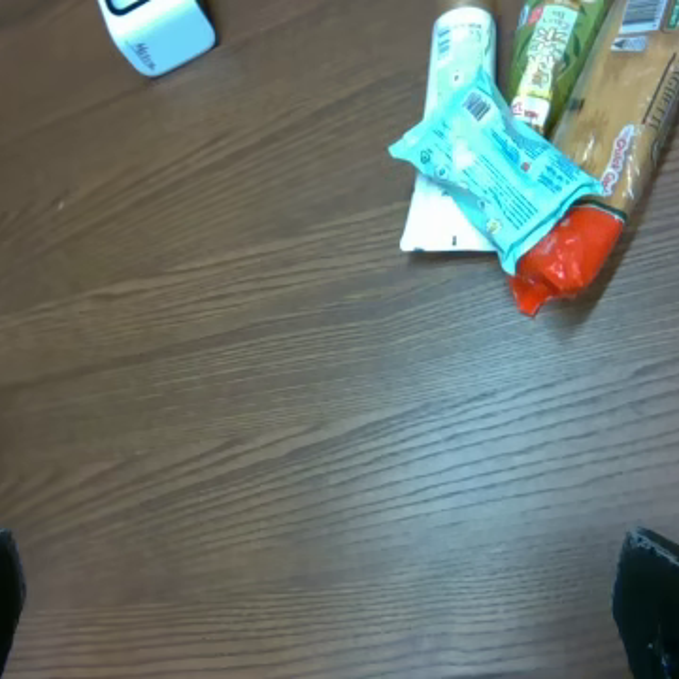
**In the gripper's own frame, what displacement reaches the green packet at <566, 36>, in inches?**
6.7 inches to the right, 3.4 inches up, 15.5 inches forward.

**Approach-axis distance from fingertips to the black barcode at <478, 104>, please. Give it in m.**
Roughly 0.368 meters.

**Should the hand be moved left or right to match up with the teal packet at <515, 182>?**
Right.

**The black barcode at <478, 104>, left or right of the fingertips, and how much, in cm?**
10.7 centimeters to the right.

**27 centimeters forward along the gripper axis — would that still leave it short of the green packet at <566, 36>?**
Yes.

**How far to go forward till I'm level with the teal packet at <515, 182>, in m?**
Roughly 0.335 meters.

